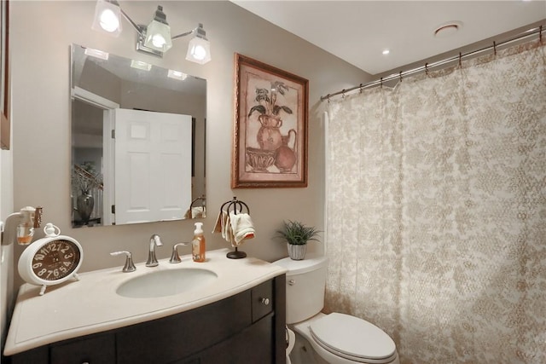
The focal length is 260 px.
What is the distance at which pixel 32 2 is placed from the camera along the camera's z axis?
1.05 meters

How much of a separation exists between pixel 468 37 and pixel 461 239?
62.7 inches

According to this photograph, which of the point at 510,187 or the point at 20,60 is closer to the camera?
the point at 20,60

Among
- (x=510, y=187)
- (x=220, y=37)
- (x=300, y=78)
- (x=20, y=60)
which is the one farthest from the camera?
(x=300, y=78)

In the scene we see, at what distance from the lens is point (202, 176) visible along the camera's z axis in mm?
1496

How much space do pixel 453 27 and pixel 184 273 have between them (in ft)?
7.85

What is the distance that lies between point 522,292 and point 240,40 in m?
2.11

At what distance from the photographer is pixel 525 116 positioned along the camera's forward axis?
1297 millimetres

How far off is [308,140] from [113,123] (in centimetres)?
137

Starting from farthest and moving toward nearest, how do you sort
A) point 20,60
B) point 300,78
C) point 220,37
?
point 300,78 → point 220,37 → point 20,60

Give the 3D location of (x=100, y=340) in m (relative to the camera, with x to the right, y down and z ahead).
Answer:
(-0.48, 0.44, 0.72)

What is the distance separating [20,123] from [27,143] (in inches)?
3.2

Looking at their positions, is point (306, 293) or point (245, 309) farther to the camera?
point (306, 293)

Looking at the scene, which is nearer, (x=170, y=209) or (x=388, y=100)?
(x=170, y=209)

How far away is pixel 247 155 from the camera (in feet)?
5.61

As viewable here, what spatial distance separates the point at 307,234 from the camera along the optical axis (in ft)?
5.96

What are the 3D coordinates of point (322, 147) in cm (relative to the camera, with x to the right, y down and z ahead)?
(43, -30, 223)

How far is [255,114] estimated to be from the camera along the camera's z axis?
69.0 inches

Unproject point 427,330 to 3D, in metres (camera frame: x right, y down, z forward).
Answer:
(0.97, 0.93, 1.62)

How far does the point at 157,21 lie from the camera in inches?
49.1

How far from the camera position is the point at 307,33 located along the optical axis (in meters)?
1.97

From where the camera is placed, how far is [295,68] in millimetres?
2008

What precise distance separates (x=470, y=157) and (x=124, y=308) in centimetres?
178
